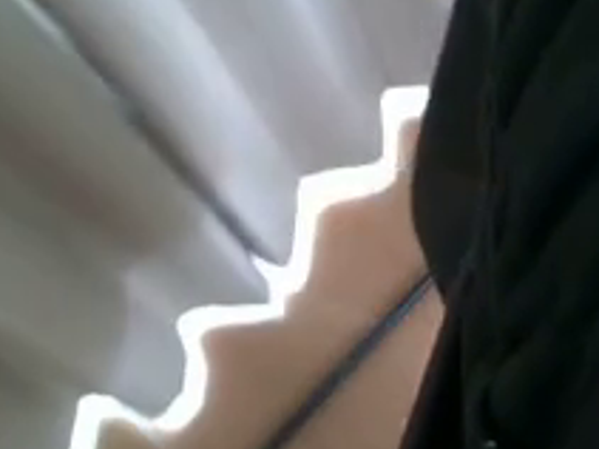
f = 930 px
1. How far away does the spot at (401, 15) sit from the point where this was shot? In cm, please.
107.5 centimetres
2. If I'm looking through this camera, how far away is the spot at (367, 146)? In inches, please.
48.2 inches
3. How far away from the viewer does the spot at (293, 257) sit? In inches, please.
50.7 inches
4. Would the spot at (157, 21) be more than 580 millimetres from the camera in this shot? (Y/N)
Y
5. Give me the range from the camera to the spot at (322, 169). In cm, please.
118.9 centimetres
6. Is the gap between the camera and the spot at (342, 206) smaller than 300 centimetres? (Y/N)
Y
